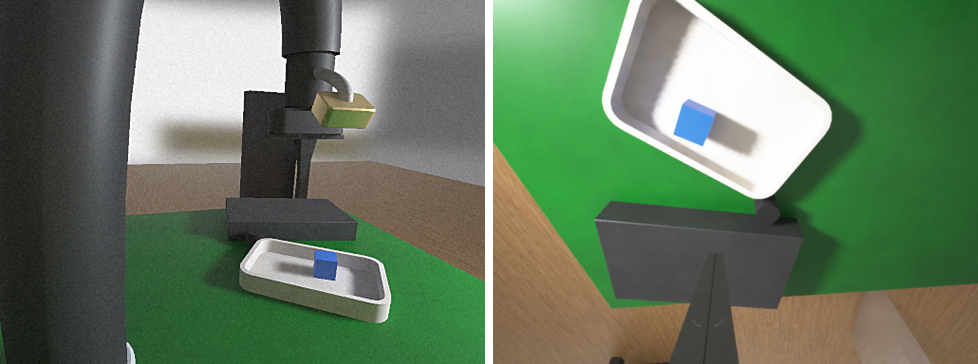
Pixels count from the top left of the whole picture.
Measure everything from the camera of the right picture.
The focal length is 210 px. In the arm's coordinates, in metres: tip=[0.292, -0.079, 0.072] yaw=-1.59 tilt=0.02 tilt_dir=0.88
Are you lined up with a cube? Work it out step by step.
Cube: pixel (694, 122)
Going straight down, the gripper lands at: (725, 161)
Offset right in the picture ≈ -0.024 m
Offset up in the picture ≈ 0.051 m
Picture right, in the arm's axes = (cos(yaw), sin(yaw)) = (cos(-1.59), sin(-1.59)) = (-0.019, -1.000)
Picture up, in the arm's axes = (-sin(yaw), cos(yaw)) = (1.000, -0.019)
Move = offset right × picture right + offset up × picture up = -0.024 × (-0.019, -1.000) + 0.051 × (1.000, -0.019) = (0.051, 0.023) m
Goal = tip + move = (0.292, -0.079) + (0.051, 0.023) = (0.343, -0.056) m
Distance to move = √(0.051² + 0.023²) = 0.056 m
Lined up (within 0.02 m)? 0.056 ≥ 0.02, so no
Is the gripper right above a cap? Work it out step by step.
Cap: pixel (766, 209)
Going straight down, the gripper lands at: (725, 161)
Offset right in the picture ≈ 0.047 m
Offset up in the picture ≈ -0.050 m
Picture right, in the arm's axes = (cos(yaw), sin(yaw)) = (cos(-1.59), sin(-1.59)) = (-0.019, -1.000)
Picture up, in the arm's axes = (-sin(yaw), cos(yaw)) = (1.000, -0.019)
Move = offset right × picture right + offset up × picture up = 0.047 × (-0.019, -1.000) + (-0.050) × (1.000, -0.019) = (-0.051, -0.046) m
Goal = tip + move = (0.292, -0.079) + (-0.051, -0.046) = (0.241, -0.125) m
Distance to move = √((-0.051)² + (-0.046)²) = 0.069 m
Lined up (within 0.02 m)? 0.069 ≥ 0.02, so no
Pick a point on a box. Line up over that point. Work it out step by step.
Box: pixel (681, 246)
Going straight down, the gripper lands at: (725, 161)
Offset right in the picture ≈ -0.054 m
Offset up in the picture ≈ -0.096 m
Picture right, in the arm's axes = (cos(yaw), sin(yaw)) = (cos(-1.59), sin(-1.59)) = (-0.019, -1.000)
Picture up, in the arm's axes = (-sin(yaw), cos(yaw)) = (1.000, -0.019)
Move = offset right × picture right + offset up × picture up = -0.054 × (-0.019, -1.000) + (-0.096) × (1.000, -0.019) = (-0.095, 0.056) m
Goal = tip + move = (0.292, -0.079) + (-0.095, 0.056) = (0.197, -0.023) m
Distance to move = √((-0.095)² + 0.056²) = 0.110 m
Lined up before moving (within 0.02 m)? 0.110 ≥ 0.02, so no
